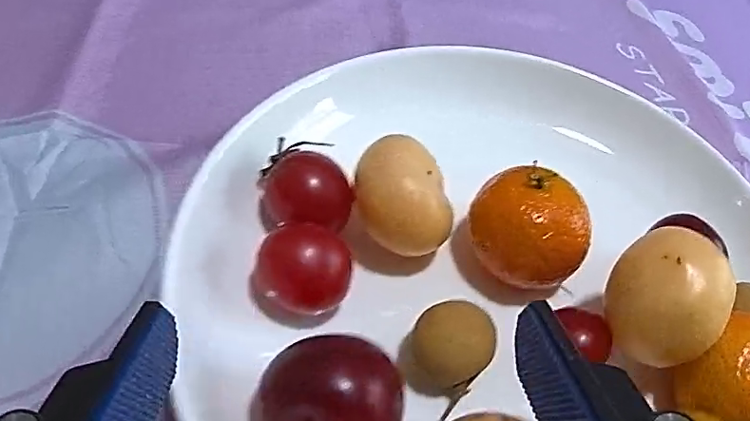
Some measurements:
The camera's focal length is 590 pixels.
From the image, the width of the red tomato seen at column 299, row 263 is estimated at 3.1 centimeters.
Taking depth into account, the white oval plate seen at column 485, row 113 and the tan round fruit seen at column 669, row 293 are 13.6 centimeters apart.
